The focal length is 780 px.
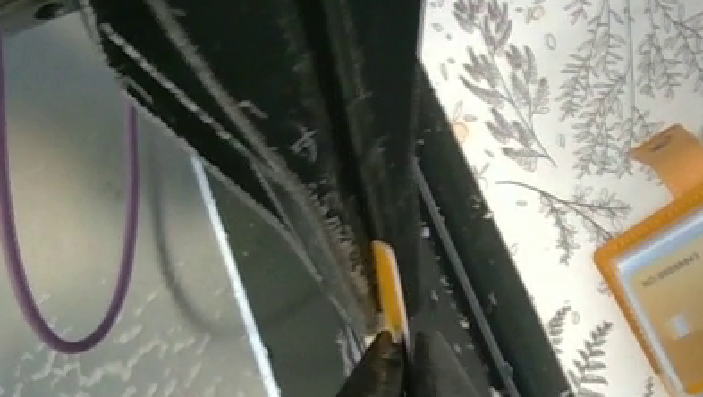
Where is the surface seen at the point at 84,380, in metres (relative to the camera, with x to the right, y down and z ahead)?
(-0.177, 0.122, 0.525)

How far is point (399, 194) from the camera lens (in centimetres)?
14.1

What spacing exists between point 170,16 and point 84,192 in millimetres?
468

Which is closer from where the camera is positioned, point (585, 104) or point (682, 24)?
point (682, 24)

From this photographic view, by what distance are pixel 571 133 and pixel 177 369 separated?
0.273 metres

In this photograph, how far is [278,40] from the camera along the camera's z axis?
0.116 metres

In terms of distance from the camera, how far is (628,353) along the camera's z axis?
1.022ft

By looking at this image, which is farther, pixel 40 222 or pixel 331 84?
pixel 40 222

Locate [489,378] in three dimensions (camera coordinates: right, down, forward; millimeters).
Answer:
(64, 84, 351)

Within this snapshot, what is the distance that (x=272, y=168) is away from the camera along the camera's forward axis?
5.29 inches

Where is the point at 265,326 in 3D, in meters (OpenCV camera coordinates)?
(-0.046, 0.071, 0.429)

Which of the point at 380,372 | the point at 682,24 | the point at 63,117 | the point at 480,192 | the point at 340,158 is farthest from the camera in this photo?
the point at 63,117

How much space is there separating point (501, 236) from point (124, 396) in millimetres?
278

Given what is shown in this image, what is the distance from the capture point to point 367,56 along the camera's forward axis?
0.125 m

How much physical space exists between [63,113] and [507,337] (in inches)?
14.87

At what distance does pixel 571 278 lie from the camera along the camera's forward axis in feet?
1.088

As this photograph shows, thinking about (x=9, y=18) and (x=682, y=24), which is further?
(x=682, y=24)

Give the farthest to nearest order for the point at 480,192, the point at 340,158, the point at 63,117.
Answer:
1. the point at 63,117
2. the point at 480,192
3. the point at 340,158

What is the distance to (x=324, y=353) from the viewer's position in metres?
0.401

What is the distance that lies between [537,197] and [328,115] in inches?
9.25

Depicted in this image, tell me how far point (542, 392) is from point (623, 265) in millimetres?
69

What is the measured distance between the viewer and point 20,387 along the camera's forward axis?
1.866 feet

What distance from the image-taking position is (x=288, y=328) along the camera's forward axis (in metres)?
0.418
